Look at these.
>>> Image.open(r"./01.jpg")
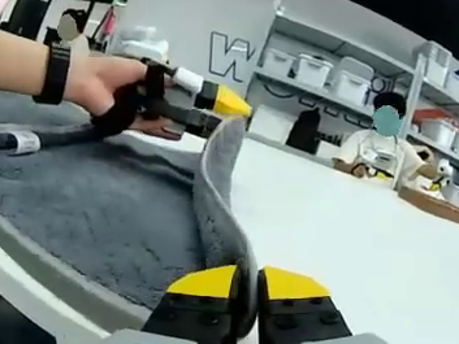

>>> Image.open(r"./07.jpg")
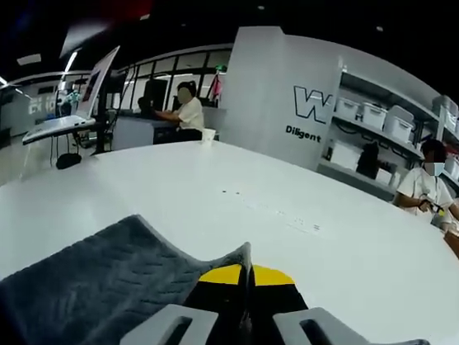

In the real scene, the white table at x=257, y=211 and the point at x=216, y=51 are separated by 393.6 centimetres, point to point.
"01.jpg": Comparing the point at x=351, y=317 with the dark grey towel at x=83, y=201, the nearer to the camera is the point at x=351, y=317.
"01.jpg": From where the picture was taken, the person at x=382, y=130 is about 150.4 centimetres away.
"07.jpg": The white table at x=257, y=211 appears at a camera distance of 35.1 centimetres.
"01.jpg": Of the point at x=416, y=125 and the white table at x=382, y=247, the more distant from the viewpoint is the point at x=416, y=125.
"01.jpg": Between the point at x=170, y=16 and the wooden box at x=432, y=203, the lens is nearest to the wooden box at x=432, y=203.
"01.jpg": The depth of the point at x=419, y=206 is 84.7 centimetres.
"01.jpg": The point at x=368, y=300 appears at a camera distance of 17.2 centimetres.
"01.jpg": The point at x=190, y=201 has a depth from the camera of 25.7 centimetres.
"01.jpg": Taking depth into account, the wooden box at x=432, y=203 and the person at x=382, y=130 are 82.2 centimetres apart.
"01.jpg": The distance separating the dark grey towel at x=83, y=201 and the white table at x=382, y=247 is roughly 33.2 centimetres.
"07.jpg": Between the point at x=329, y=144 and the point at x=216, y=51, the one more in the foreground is the point at x=329, y=144.
